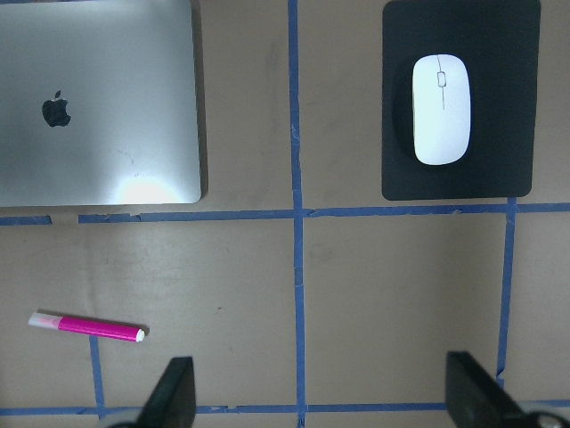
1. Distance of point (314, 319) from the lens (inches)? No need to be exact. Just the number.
19
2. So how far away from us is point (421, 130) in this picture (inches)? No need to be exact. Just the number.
17
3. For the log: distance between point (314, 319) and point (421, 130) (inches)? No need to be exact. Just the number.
9
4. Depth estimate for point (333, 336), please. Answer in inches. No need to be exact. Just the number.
19
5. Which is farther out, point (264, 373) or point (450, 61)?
point (264, 373)
